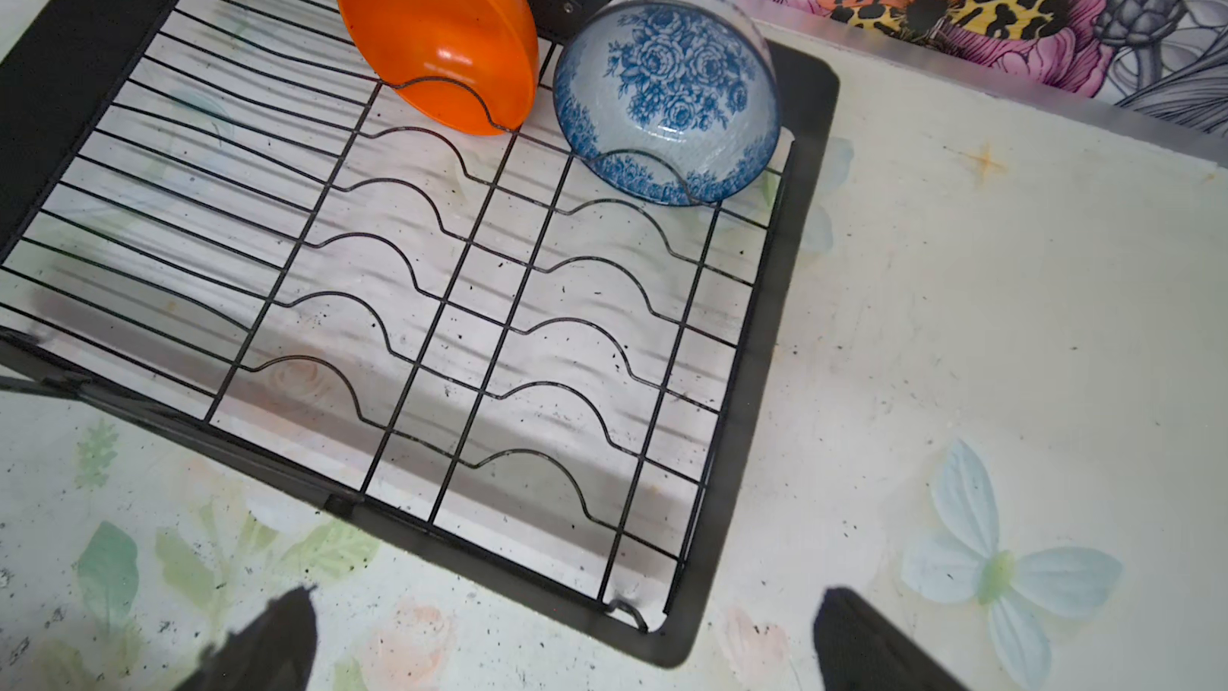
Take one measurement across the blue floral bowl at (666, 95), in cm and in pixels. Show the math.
Actual size ≈ 11.3 cm
Edge pixels: (601, 178), (746, 18)
Size in pixels = √((746 − 601)² + (178 − 18)²) = 216 px
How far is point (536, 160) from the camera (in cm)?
30.6
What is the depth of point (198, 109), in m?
0.325
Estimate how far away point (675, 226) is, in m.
0.300
